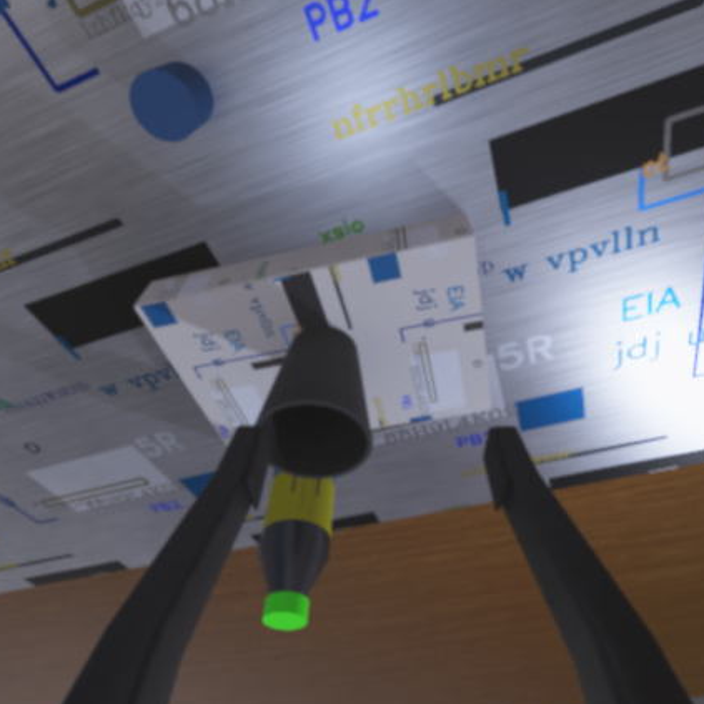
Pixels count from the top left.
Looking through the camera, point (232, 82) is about 0.236m away.
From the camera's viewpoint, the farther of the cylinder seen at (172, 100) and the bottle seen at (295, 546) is the bottle.
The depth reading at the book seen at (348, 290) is 0.278m.
